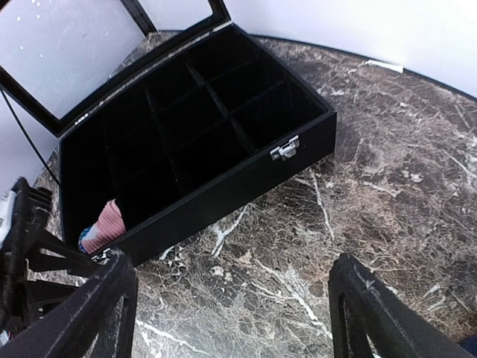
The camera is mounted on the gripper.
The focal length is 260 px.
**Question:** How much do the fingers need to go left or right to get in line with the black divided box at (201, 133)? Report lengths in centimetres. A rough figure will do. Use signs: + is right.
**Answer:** -4

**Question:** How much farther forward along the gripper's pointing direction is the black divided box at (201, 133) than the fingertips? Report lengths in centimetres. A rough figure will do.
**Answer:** 22

